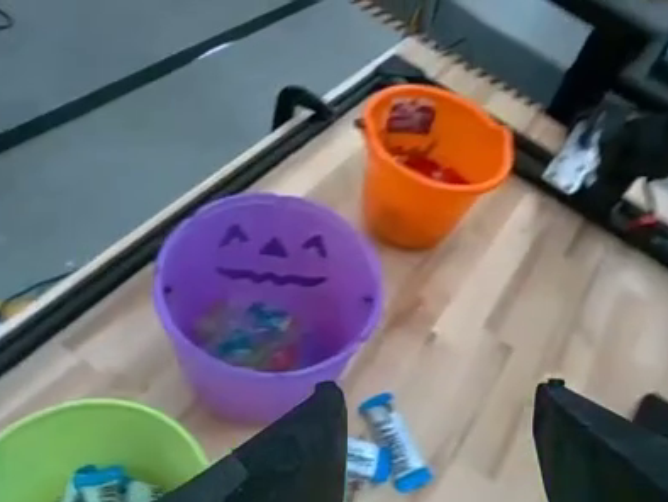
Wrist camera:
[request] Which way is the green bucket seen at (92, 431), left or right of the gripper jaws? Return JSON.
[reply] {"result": "left"}
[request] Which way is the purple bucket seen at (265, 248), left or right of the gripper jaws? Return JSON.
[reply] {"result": "left"}
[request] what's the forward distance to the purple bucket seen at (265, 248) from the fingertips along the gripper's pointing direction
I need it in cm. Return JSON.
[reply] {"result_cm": 40.7}
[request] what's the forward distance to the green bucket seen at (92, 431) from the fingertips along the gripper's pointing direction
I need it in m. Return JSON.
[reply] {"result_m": 0.227}
